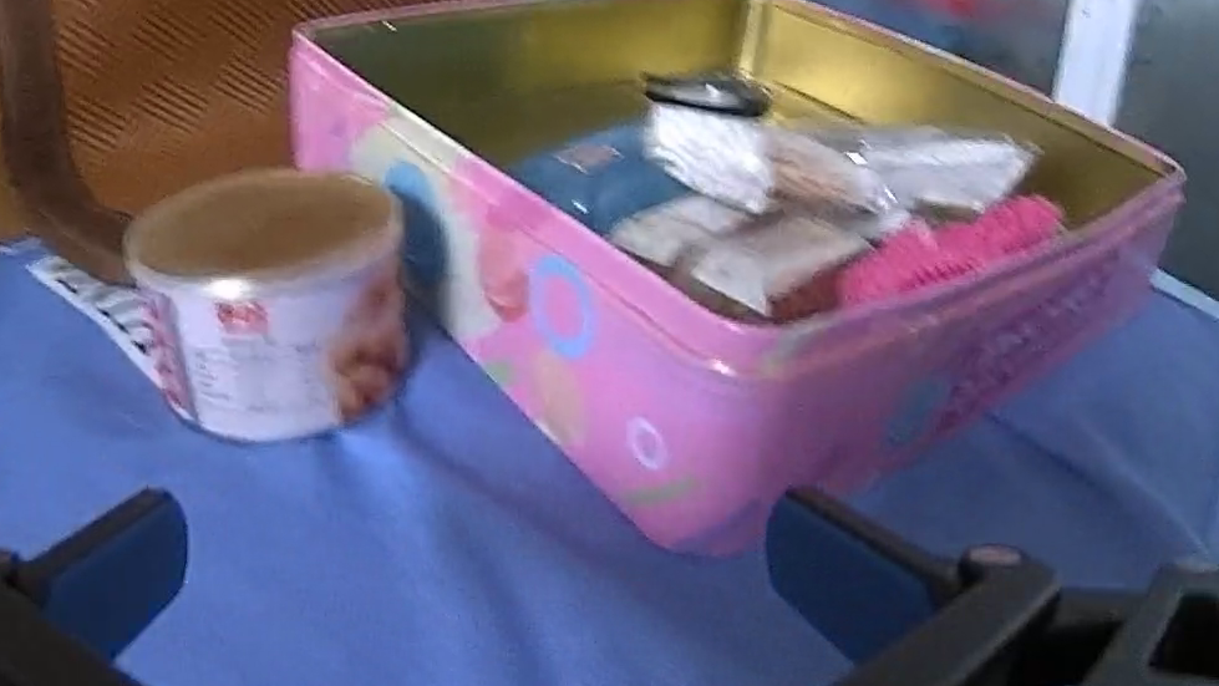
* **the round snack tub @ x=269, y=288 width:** 0.078 m
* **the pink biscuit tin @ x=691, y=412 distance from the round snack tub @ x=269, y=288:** 0.117 m
